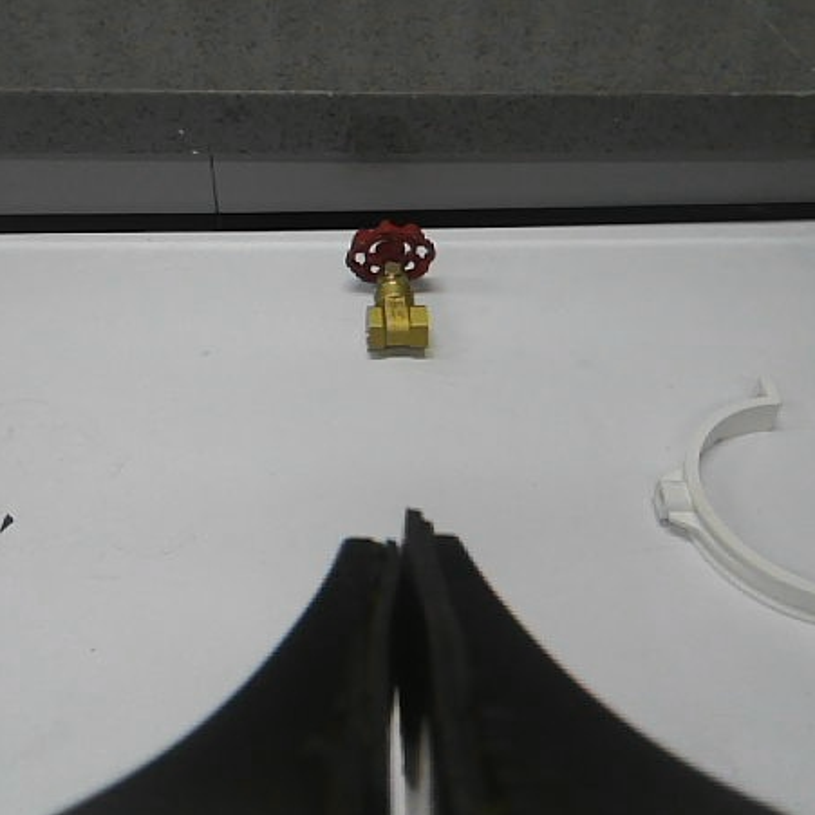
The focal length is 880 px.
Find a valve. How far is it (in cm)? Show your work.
Position in the image: (389, 255)
Edge pixels: (390, 221), (390, 347)
Apparent size = 347 − 221 = 126 px
Physical size ≈ 7.4 cm
Depth = focal length × physical size ÷ apparent size = 880 × 7.4 ÷ 126 = 51.7 cm
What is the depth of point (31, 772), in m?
0.327
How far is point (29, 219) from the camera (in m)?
0.573
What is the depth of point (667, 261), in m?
0.559
